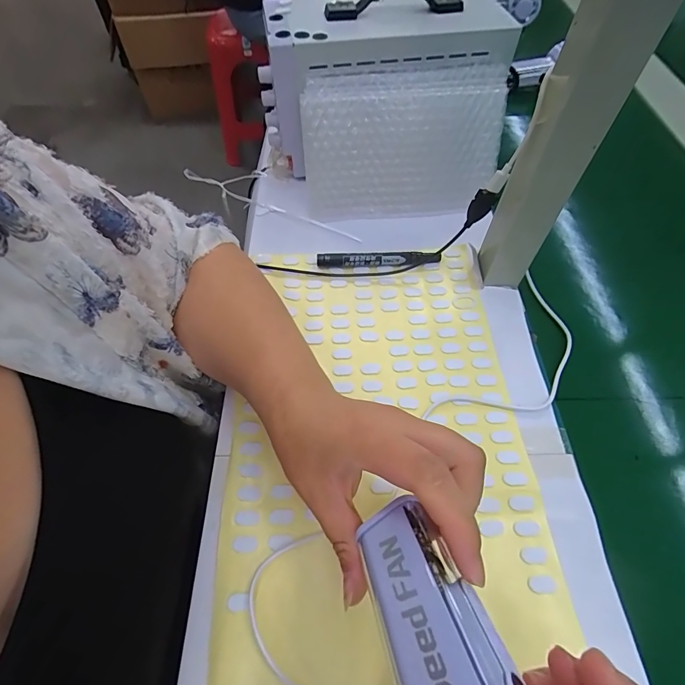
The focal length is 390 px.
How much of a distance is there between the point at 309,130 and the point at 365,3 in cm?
18.6

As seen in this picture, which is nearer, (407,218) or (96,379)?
(96,379)

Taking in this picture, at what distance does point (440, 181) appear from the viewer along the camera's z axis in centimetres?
44.8

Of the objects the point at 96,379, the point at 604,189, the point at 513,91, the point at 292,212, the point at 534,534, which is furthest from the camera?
the point at 513,91

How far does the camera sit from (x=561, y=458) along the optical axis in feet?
1.031

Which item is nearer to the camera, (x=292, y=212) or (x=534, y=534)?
(x=534, y=534)

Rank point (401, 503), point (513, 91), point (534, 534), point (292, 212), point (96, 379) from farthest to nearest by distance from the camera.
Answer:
point (513, 91) > point (292, 212) > point (534, 534) > point (96, 379) > point (401, 503)

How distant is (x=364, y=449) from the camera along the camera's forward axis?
0.182 meters

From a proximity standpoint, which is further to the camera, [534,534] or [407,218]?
[407,218]

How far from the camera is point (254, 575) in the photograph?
0.266 metres

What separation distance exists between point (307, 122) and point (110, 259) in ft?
0.825

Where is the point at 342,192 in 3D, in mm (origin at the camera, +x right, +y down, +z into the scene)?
(0, -172, 448)

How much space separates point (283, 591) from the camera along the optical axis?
0.893ft

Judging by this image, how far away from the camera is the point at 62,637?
0.233 metres

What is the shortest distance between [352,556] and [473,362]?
0.714ft

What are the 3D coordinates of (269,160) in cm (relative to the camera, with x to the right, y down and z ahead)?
(-9.6, -24.1, 51.7)

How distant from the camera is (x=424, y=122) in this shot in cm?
41.6

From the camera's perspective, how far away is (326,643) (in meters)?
0.254

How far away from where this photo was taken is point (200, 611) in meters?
0.265

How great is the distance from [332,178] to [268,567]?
0.380 m

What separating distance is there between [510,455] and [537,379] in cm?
7.9

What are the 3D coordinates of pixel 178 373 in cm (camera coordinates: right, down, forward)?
(-14.2, 2.7, 33.8)
